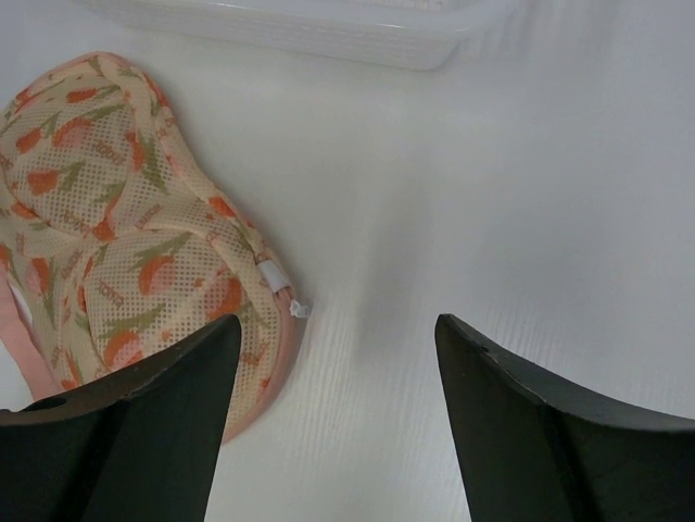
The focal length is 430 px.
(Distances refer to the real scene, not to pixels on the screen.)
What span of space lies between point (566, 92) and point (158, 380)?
30.6 cm

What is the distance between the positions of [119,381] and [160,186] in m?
0.234

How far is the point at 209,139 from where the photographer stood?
322mm

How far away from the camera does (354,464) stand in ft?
0.926

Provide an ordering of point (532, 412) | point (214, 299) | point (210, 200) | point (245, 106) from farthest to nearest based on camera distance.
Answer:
point (245, 106) > point (210, 200) > point (214, 299) > point (532, 412)

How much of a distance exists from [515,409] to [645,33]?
1.037 feet

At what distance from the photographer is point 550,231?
27.8 centimetres

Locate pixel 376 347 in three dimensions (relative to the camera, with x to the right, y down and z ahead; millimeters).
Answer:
(20, 56, 288)

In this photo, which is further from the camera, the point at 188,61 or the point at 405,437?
the point at 188,61

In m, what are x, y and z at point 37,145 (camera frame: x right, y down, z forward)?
(-0.215, -0.083, 0.292)

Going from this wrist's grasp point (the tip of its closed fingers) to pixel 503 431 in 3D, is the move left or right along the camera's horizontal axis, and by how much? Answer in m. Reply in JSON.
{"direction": "right", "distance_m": 0.036}

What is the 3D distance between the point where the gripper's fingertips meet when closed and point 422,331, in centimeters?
14.7

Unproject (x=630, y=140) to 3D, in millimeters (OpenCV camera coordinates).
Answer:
(185, -81, 275)

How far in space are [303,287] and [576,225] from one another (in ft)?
0.611

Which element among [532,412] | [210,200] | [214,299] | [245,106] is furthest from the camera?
[245,106]

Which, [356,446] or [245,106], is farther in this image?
[245,106]

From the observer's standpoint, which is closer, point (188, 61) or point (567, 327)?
point (567, 327)

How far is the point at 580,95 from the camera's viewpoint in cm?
28.3

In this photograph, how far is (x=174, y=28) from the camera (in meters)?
0.330

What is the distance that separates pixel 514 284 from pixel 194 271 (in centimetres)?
20.6

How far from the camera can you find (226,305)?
10.65 inches

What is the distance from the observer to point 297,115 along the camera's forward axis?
31.3 centimetres

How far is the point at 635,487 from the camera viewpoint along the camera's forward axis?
5.4 cm

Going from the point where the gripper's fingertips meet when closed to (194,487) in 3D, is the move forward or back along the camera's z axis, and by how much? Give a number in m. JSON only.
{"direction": "back", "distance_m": 0.045}

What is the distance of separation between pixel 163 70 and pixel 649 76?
351 millimetres

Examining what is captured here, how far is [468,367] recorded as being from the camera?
0.371 feet

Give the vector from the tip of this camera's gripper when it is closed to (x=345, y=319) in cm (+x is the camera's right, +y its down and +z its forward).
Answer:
(0.3, 1.7, 14.4)
